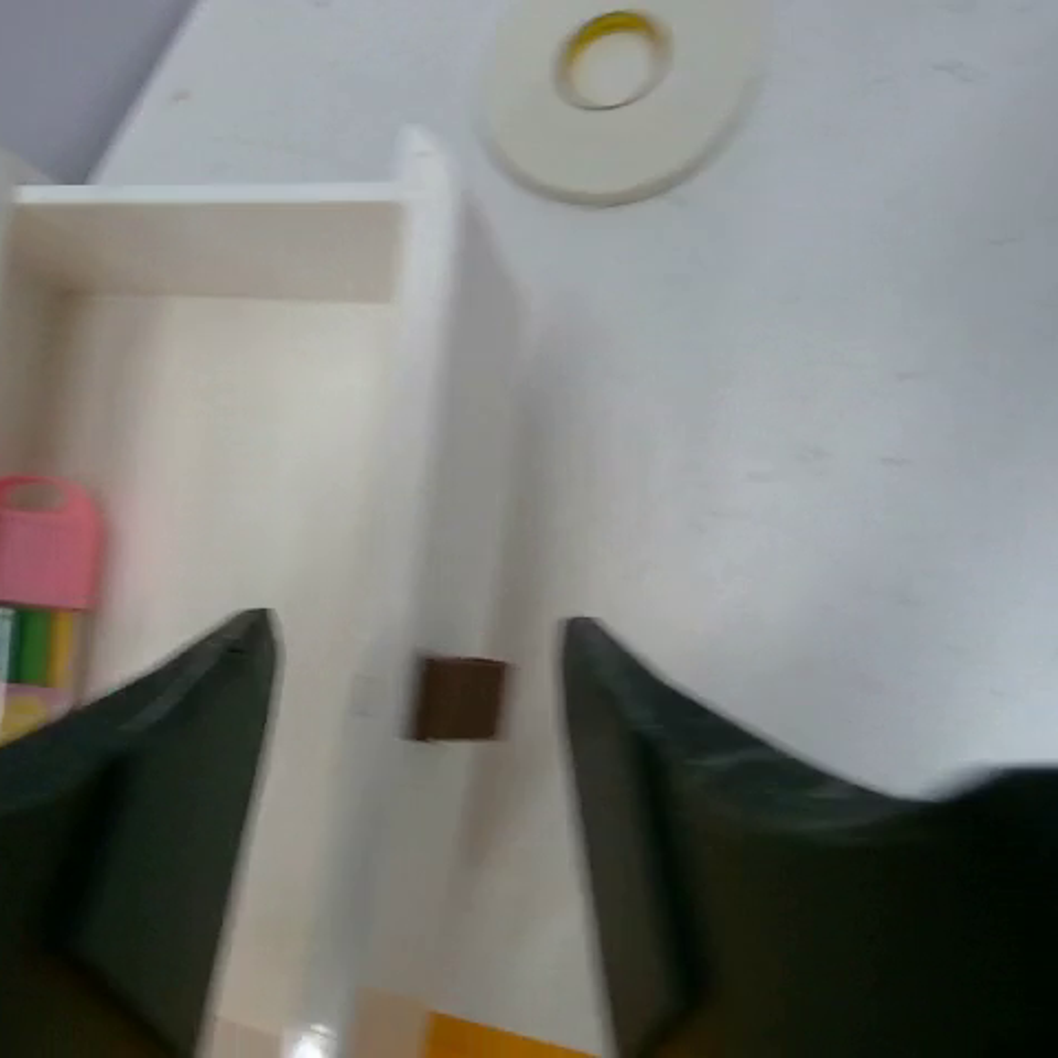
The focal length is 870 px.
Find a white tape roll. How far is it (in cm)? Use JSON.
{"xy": [589, 153], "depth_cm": 33.5}
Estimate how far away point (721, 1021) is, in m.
0.068
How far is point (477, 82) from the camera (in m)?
0.361
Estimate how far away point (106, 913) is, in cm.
8.2
